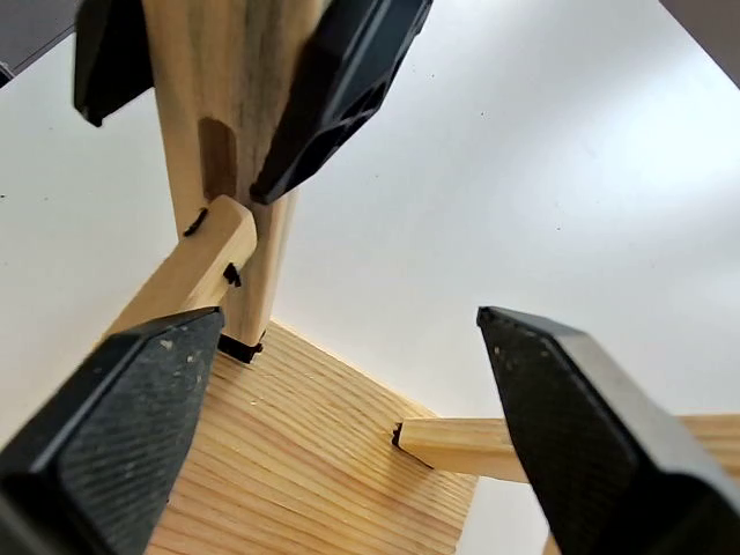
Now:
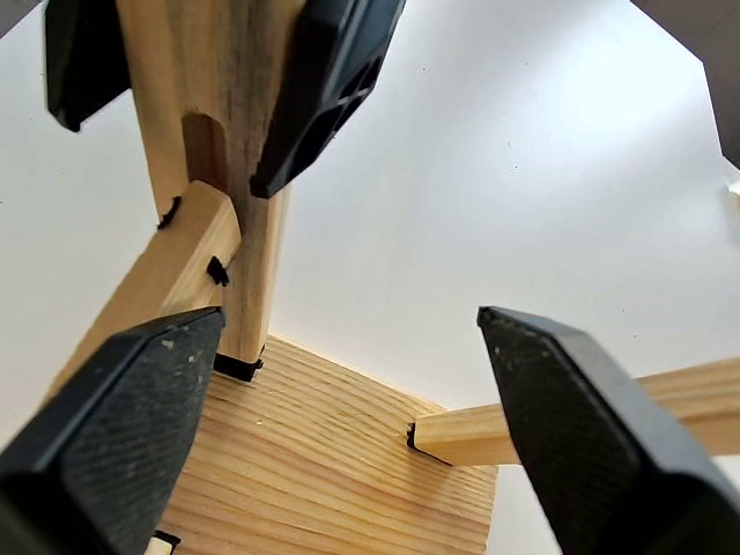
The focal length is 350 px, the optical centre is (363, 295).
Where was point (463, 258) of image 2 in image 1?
hidden
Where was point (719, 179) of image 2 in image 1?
out of view
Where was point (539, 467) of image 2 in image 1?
on the gripper
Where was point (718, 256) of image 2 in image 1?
out of view
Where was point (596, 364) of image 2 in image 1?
on the gripper
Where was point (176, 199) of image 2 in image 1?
moved
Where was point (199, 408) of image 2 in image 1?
on the gripper
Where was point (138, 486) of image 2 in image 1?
on the gripper
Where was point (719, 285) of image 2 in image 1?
out of view
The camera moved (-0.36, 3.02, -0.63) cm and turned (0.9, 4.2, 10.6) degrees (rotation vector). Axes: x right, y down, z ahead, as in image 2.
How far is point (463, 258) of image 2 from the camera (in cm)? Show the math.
Match in image 1: hidden, so can't triangulate
Depth by eye ≈ 27.5 cm
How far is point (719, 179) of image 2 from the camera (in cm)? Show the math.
Match in image 1: out of view, so can't triangulate
Depth by eye ≈ 45.1 cm
